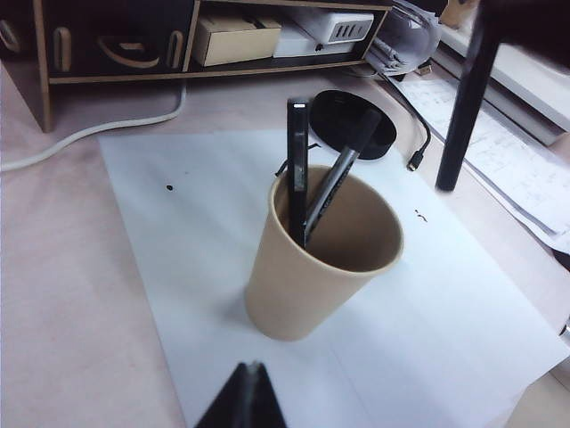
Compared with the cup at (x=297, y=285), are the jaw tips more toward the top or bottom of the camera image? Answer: bottom
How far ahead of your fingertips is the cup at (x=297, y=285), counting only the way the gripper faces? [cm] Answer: 9.6
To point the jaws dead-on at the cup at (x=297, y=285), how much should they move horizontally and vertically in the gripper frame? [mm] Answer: right 11, down 51
